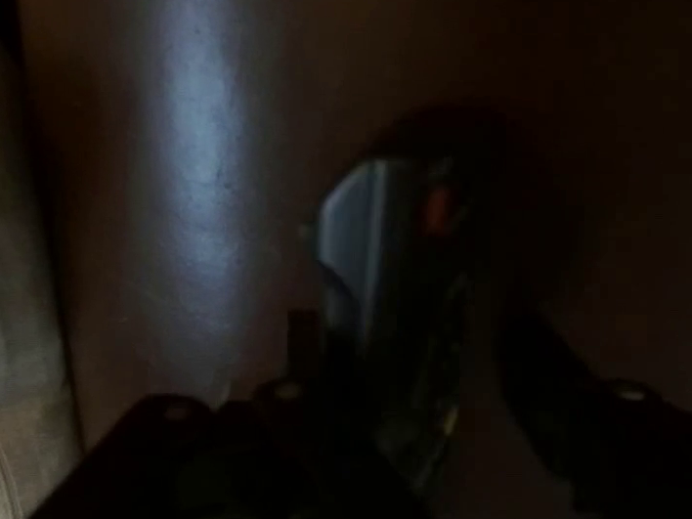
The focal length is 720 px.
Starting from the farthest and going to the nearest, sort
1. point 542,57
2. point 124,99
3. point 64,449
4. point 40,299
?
point 64,449, point 40,299, point 124,99, point 542,57

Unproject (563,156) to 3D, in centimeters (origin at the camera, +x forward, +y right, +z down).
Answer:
(18.6, 5.4, -2.6)

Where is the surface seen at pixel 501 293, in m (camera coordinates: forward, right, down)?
(0.202, 0.042, 0.010)

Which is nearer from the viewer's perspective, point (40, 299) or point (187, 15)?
point (187, 15)

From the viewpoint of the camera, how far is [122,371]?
0.918 feet

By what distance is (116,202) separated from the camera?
241mm

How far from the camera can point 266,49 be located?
19.5 centimetres

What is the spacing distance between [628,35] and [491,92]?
32mm

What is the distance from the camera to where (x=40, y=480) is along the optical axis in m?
0.34

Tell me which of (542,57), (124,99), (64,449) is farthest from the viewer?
(64,449)

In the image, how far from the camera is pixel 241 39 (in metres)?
0.20

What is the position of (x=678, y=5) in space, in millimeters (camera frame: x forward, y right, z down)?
(168, 73, -56)

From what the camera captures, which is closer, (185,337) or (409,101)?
(409,101)

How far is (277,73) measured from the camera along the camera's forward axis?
0.20 m

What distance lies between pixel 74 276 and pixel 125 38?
0.334ft

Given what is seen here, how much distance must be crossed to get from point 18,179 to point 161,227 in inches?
2.82

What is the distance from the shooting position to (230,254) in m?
0.23

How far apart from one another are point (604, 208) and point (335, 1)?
86mm

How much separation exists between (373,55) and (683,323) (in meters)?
0.11

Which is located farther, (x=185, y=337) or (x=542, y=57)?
(x=185, y=337)

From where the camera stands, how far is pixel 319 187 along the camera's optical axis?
8.13 inches

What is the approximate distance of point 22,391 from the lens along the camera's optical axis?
0.30 meters

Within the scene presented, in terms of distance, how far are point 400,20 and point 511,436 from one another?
0.426ft
